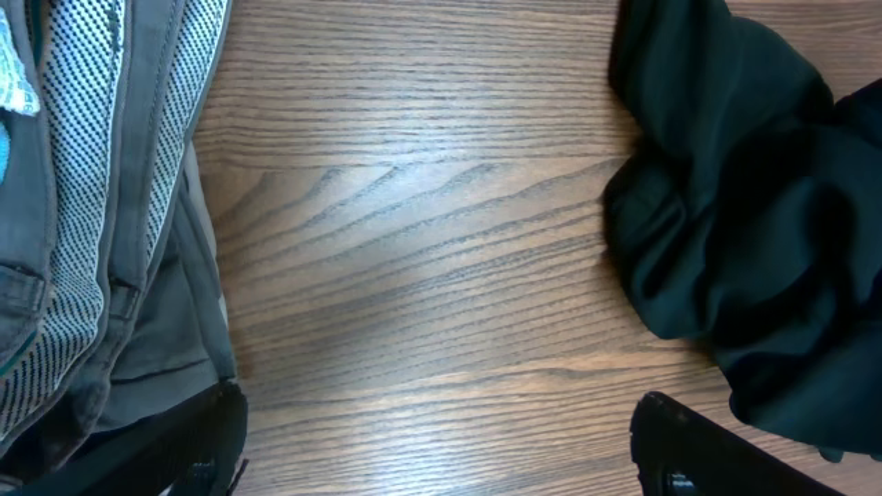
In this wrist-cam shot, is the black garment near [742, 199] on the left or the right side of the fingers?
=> That's right.
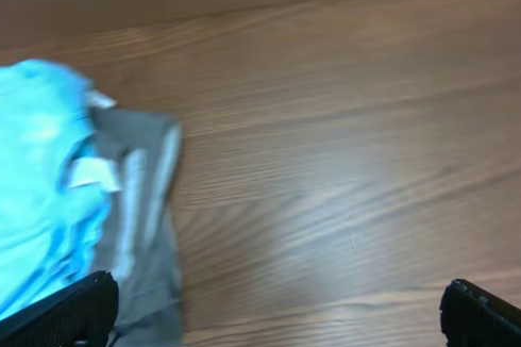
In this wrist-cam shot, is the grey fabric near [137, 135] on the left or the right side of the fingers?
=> That's left.
